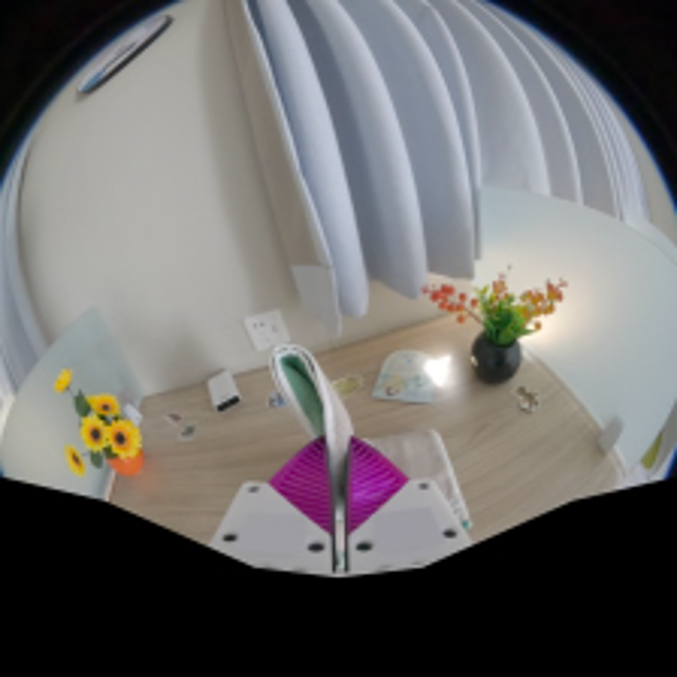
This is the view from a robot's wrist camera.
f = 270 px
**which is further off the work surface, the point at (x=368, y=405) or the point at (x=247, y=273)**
the point at (x=247, y=273)

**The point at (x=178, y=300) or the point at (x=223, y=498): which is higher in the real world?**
the point at (x=178, y=300)

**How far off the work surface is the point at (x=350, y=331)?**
~3.1 cm

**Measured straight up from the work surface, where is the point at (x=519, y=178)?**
~35.8 cm

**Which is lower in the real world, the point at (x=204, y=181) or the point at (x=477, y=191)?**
the point at (x=477, y=191)

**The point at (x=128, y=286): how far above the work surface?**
~31.5 cm

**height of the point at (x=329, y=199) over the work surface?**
~34.4 cm

